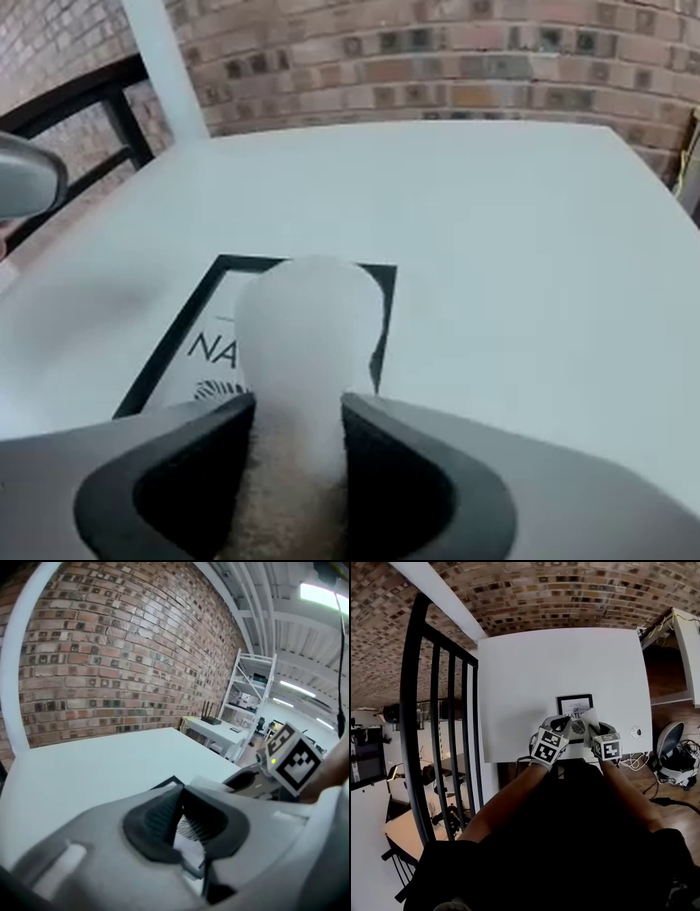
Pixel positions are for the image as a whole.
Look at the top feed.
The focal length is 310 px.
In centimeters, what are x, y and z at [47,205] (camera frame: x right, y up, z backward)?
(-12.0, 2.7, -8.5)

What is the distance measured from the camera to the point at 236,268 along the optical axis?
247 mm

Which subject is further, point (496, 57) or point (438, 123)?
point (496, 57)

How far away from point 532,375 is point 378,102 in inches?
26.47

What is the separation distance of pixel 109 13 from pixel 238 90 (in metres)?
0.53

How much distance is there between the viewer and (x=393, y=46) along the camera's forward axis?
0.55 metres

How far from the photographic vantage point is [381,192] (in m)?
0.31

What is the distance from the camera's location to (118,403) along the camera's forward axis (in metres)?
0.17

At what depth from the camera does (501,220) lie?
0.853 feet

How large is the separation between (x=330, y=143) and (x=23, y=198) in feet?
1.28

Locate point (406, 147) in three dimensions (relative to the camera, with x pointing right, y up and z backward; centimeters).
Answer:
(7.6, 17.0, -37.7)

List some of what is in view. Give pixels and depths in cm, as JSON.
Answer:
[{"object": "cloth", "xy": [299, 343], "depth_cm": 11.0}]

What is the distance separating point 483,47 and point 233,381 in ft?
2.34

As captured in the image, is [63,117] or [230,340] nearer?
[230,340]

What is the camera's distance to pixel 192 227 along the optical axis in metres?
0.31

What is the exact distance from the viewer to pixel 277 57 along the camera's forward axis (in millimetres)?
608

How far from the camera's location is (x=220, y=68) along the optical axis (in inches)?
25.44

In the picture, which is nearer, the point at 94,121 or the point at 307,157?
the point at 307,157
